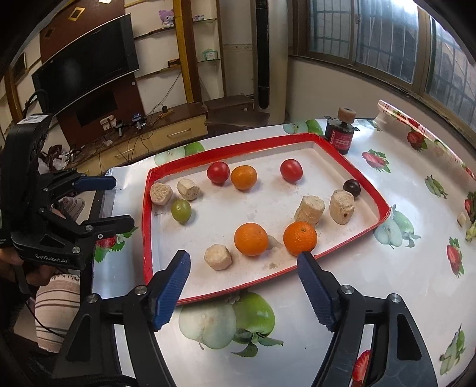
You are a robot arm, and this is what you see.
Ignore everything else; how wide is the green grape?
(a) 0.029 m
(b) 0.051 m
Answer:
(a)
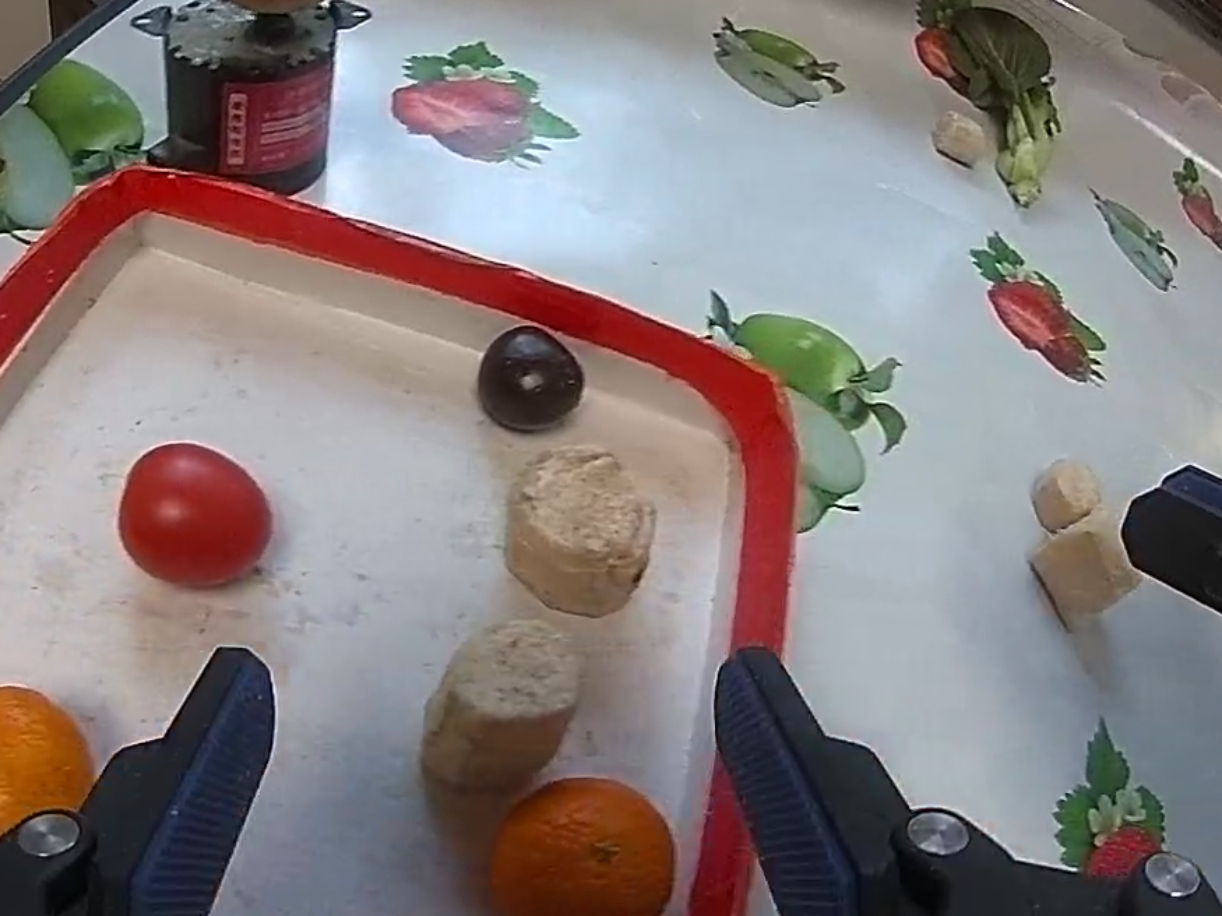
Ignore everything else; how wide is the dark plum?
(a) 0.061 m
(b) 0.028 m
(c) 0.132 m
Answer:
(b)
